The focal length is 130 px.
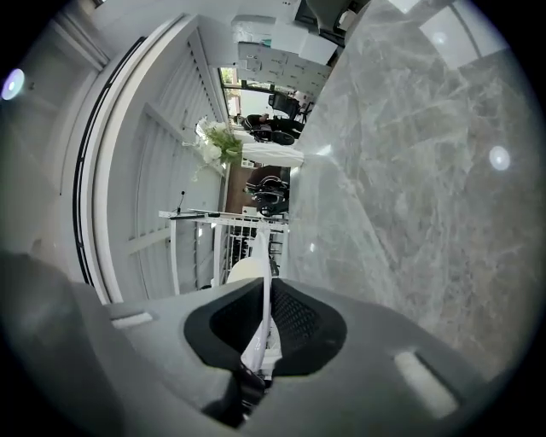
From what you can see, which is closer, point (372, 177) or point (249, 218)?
point (372, 177)

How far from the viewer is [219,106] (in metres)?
3.299

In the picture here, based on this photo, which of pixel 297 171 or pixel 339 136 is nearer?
pixel 339 136

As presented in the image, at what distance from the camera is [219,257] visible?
110.6cm

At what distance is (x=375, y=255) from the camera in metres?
0.138

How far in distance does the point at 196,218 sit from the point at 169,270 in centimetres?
255.2

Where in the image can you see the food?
(242, 271)

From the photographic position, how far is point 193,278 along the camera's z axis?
154.9 centimetres

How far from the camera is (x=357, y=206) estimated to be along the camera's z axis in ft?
0.595

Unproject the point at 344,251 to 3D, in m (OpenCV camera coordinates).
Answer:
(0.129, 0.059, 0.202)

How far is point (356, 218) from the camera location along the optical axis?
18.3 centimetres

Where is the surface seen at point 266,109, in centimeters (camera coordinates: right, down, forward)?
(-12.7, -373.5, 369.1)

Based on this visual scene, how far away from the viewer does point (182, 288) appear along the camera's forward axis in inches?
45.58

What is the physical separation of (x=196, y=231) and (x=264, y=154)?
63.28 inches

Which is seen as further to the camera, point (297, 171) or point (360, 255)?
point (297, 171)

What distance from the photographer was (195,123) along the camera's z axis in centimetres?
263.6

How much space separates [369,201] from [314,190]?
187mm

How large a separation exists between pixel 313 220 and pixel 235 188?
18.295ft
